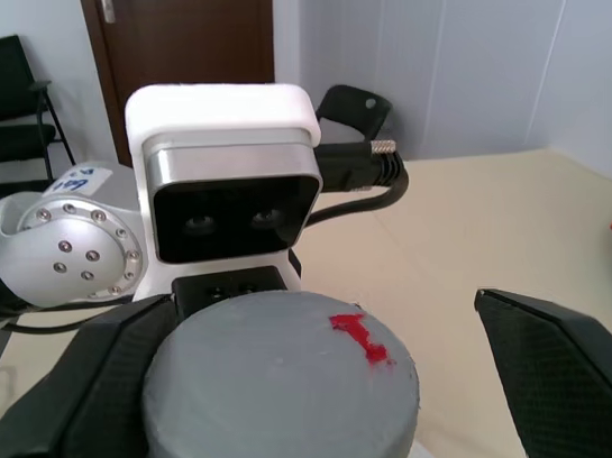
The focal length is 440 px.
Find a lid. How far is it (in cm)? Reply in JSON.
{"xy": [280, 405], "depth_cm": 6.8}
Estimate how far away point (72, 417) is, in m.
0.06
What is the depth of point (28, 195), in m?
0.21
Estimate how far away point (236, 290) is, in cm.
13.6
